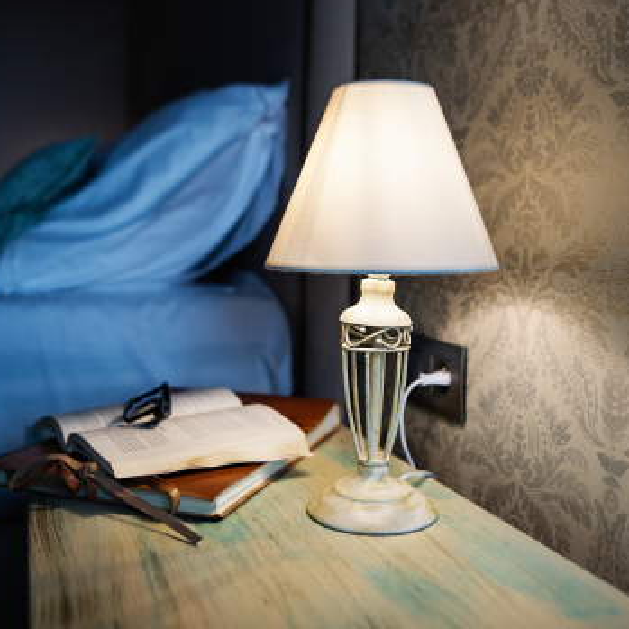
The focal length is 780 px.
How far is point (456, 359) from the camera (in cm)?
80.1
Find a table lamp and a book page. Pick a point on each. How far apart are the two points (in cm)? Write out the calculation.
Table lamp: at (381, 233), depth ≈ 58.1 cm
Book page: at (195, 442), depth ≈ 67.1 cm
Gap in the image plane ≈ 23.3 cm
Depth gap = 67.1 - 58.1 = 9.0 cm
Straight-line distance = sqrt(gap in the image plane^2 + depth gap^2) = sqrt(23.3^2 + 9.0^2) = 25.0 cm
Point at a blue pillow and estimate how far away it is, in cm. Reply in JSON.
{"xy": [161, 199], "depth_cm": 116.4}
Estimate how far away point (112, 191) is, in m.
1.16
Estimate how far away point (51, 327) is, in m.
1.00
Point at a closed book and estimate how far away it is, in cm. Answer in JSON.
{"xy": [197, 480], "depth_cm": 64.4}
